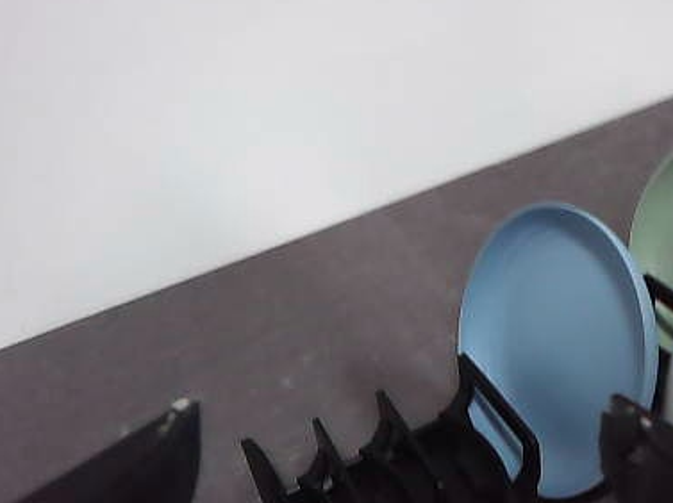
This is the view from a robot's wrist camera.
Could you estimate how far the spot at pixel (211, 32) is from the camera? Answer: 79.2 centimetres
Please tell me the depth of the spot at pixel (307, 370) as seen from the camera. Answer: 73.6 centimetres
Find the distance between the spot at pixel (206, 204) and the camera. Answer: 87.5 centimetres
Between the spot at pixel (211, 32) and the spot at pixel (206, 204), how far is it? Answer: 18.0 centimetres
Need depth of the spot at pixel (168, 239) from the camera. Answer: 87.9 centimetres
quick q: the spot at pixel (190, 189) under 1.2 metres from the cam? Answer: yes
